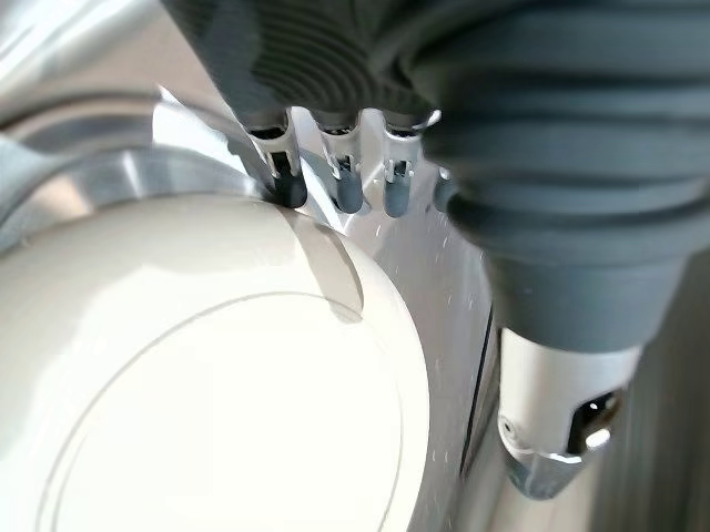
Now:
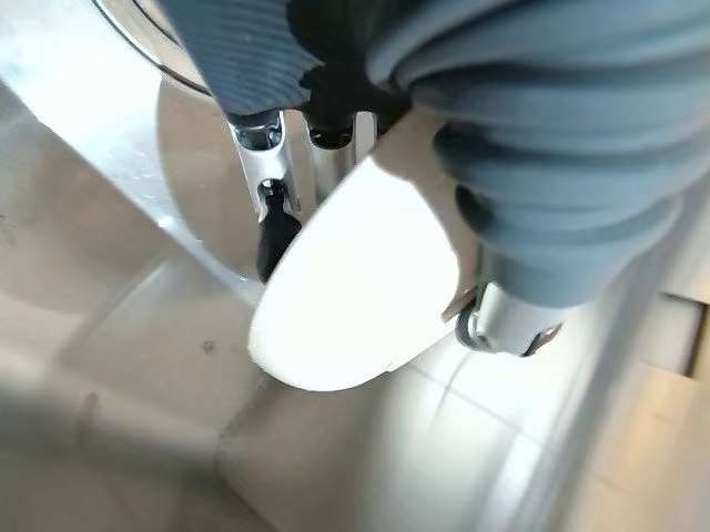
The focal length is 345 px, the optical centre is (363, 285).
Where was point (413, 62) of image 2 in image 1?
on the gripper
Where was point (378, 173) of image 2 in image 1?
moved
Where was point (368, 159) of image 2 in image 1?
moved
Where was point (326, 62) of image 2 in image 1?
on the gripper
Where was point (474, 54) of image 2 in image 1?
on the gripper
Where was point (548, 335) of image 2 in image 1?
on the gripper
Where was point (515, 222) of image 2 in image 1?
on the gripper
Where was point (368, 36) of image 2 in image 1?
on the gripper
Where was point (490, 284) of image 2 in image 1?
on the gripper
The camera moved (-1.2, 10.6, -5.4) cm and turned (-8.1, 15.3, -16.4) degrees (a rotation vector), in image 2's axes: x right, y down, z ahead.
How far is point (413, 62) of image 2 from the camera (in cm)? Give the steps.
In image 1: it moves with the camera, so can't triangulate
Depth ≈ 5.1 cm
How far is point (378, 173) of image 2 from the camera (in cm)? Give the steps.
In image 1: it moved, so can't triangulate
Depth ≈ 7.4 cm
